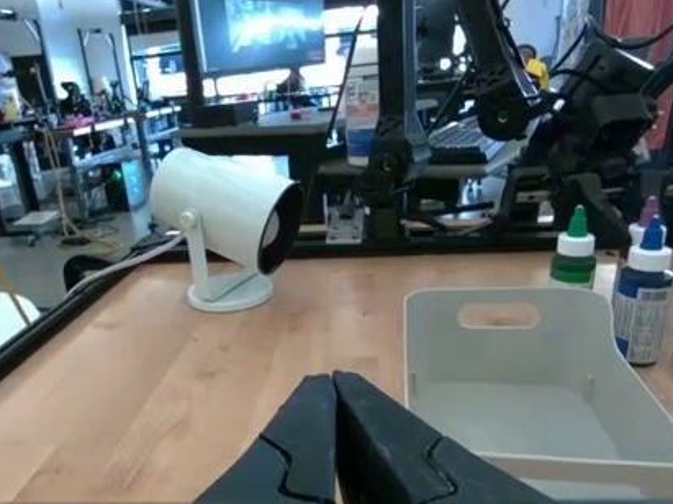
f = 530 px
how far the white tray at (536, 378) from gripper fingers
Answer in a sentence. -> The gap is 34.8 cm.
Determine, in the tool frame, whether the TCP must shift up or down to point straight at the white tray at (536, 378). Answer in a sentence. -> It's down.
